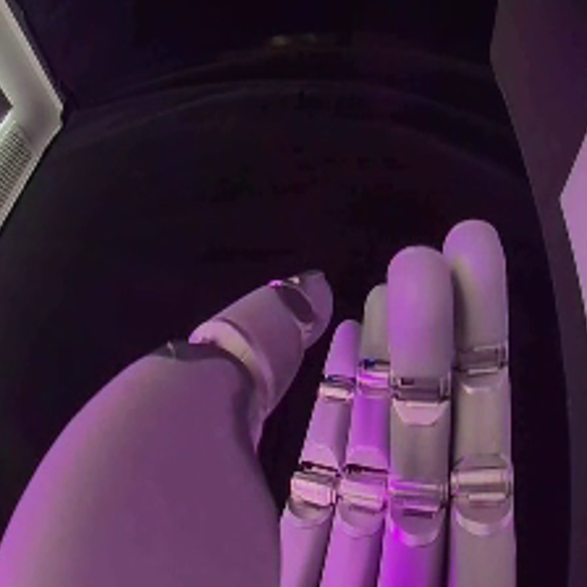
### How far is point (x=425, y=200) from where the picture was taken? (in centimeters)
48.2 cm

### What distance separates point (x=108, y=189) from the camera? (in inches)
29.2 in

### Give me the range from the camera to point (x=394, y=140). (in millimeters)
553 mm

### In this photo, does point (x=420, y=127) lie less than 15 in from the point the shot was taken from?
no

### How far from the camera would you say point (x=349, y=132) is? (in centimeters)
58.5 cm

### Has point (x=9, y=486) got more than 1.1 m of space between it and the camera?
no

